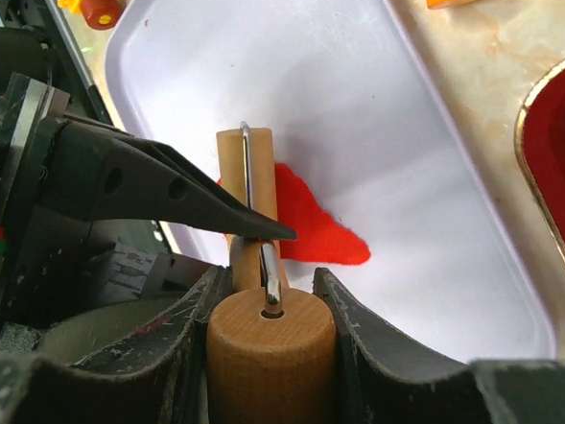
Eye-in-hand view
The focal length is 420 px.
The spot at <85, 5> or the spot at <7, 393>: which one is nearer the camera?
spot at <7, 393>
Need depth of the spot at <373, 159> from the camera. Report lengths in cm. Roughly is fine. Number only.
22
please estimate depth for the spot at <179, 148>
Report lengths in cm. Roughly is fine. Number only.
31
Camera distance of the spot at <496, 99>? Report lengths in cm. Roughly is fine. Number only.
18
